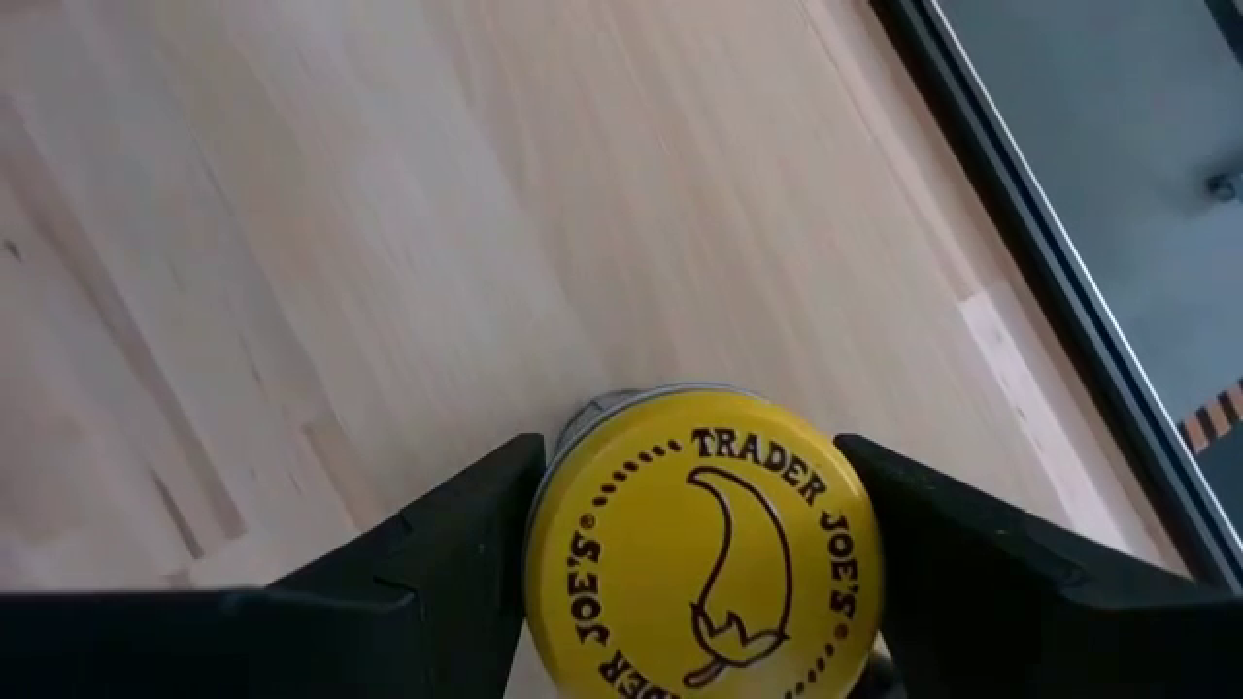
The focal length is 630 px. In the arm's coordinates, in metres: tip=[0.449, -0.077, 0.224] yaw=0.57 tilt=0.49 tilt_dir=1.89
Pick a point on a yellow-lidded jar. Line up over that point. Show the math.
Yellow-lidded jar: pixel (705, 544)
Spot straight below the gripper: (695, 459)
Gap right in the image ≈ -0.005 m
Gap up in the image ≈ -0.009 m
Image right, in the arm's axes = (cos(yaw), sin(yaw)) = (cos(0.57), sin(0.57)) = (0.842, 0.540)
Image up, in the arm's axes = (-sin(yaw), cos(yaw)) = (-0.540, 0.842)
Move = gap right · image right + gap up · image up = -0.005 · (0.842, 0.540) + (-0.009) · (-0.540, 0.842) = (0.001, -0.010) m
Target = tip + move = (0.449, -0.077) + (0.001, -0.010) = (0.450, -0.087) m
Distance to move = √(0.001² + (-0.010)²) = 0.010 m
Lined up already (within 0.02 m)? 0.010 < 0.02, so yes
